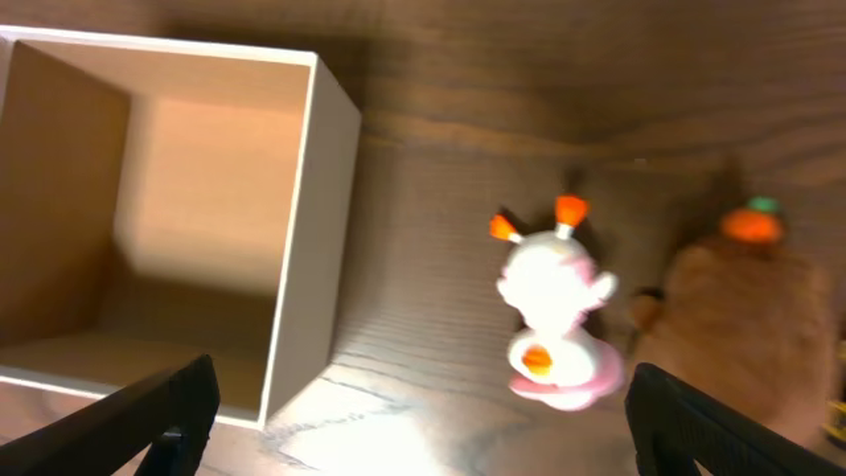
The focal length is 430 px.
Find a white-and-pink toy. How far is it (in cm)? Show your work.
Pixel: (569, 365)
Edge pixels: (550, 232), (573, 410)
Span in the image = sqrt((573 - 550)^2 + (410 - 232)^2) = 179 px
Real span: about 10.8 cm
Depth = focal length * real span / span in the image = 430 * 10.8 / 179 = 25.9 cm
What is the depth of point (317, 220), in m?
0.245
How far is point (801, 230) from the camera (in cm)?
27.6
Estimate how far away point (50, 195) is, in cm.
27.2
